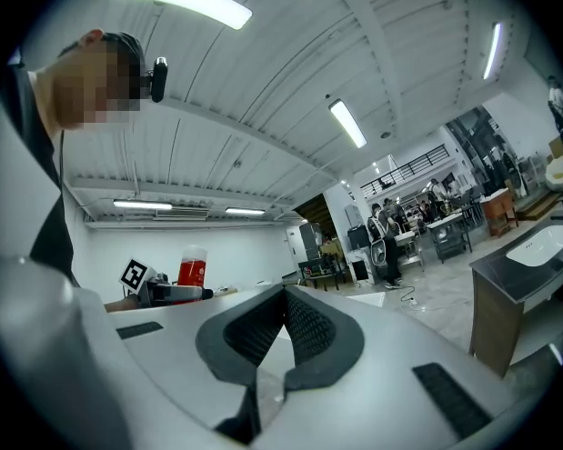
the depth at the bottle at (x=191, y=266)? Report lengths in centimetres. Round it. Say it as you would aloud.

Twenty-six centimetres.

Between the surface at (x=326, y=271) and the surface at (x=308, y=150), which is nearer the lens?

The surface at (x=308, y=150).

dist the surface at (x=308, y=150) to the bottle at (x=191, y=266)? Report lengths in centimetres. Round it. Say it as you would aloud.

Two hundred seventy-nine centimetres.

Give the depth of the surface at (x=182, y=230) relative to the camera. Report lengths in centimetres. Round it. Say it as you would aloud.

Three hundred sixty-two centimetres.

How far is the surface at (x=182, y=230) to the surface at (x=339, y=252)? Report lengths in centimetres. Round it. Say it as you would aloud.

Four hundred fifty-six centimetres.

